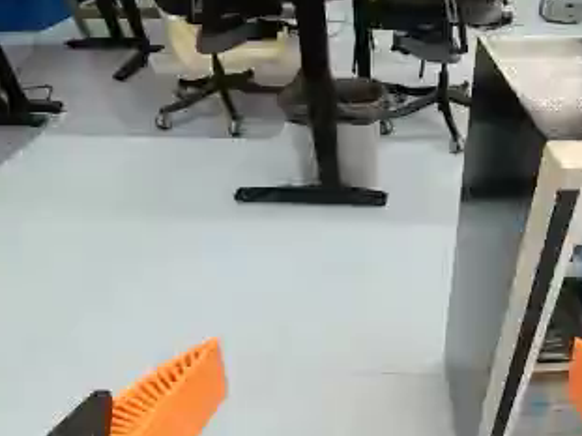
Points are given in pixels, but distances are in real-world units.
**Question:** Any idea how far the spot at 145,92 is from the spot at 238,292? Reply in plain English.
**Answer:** distance from the spot at 145,92 to the spot at 238,292 is roughly 186 centimeters

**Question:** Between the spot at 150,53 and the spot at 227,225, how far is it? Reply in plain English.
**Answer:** Measured in 3D, the distance from the spot at 227,225 to the spot at 150,53 is 215 centimeters.

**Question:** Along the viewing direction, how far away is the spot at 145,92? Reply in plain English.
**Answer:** Along the camera's viewing axis, the spot at 145,92 is 289 centimeters out.

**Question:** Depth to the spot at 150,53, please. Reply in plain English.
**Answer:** The camera sees the spot at 150,53 at a depth of 340 centimeters.

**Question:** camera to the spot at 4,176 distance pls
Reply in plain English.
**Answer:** The spot at 4,176 is at a depth of 225 centimeters.

